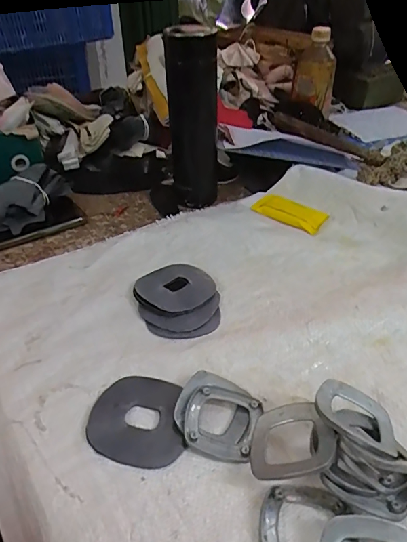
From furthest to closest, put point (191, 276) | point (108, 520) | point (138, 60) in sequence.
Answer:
point (138, 60), point (191, 276), point (108, 520)

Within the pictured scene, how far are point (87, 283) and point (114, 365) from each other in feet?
0.415

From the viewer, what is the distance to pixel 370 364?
38.8cm

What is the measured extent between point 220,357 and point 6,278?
26.1 cm

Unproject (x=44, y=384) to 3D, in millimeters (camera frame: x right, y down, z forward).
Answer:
(-137, 98, 361)

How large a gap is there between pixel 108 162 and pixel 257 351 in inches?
18.38

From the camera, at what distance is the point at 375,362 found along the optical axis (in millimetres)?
390

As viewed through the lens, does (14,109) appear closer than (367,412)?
No

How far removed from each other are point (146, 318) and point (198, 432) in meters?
0.139

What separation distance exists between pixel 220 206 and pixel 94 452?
1.293 ft

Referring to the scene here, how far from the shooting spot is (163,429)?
0.332 meters

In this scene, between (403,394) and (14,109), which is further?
(14,109)

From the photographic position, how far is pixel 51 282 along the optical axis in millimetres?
468

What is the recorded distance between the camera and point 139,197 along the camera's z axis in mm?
647

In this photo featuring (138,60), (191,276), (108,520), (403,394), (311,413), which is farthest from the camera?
(138,60)

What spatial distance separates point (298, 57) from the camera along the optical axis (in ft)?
2.601

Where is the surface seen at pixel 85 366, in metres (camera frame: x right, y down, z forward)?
(-0.106, 0.086, 0.377)

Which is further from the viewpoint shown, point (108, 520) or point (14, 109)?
point (14, 109)

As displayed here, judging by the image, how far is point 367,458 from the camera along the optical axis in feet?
0.892

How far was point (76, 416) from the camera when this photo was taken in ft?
1.112

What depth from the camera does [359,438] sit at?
0.285 meters

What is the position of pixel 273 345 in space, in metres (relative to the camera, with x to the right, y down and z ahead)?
(0.066, 0.071, 0.400)

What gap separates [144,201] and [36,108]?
0.916 ft
